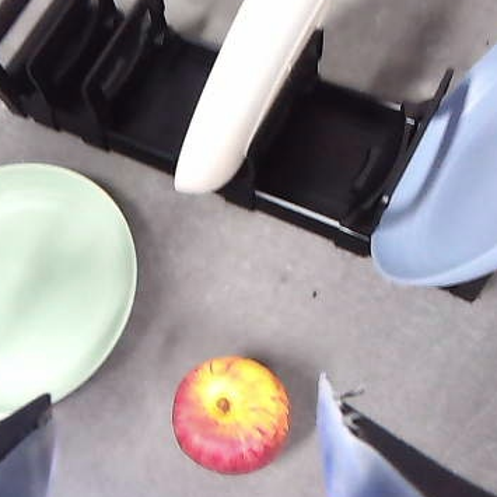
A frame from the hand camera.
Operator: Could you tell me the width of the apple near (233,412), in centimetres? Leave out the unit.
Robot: 6.9
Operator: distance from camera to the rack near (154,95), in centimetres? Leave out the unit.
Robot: 51.7
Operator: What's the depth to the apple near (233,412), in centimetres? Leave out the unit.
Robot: 36.6
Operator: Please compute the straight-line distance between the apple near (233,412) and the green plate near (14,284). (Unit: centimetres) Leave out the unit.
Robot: 21.3
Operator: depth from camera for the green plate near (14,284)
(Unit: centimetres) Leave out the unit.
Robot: 48.5
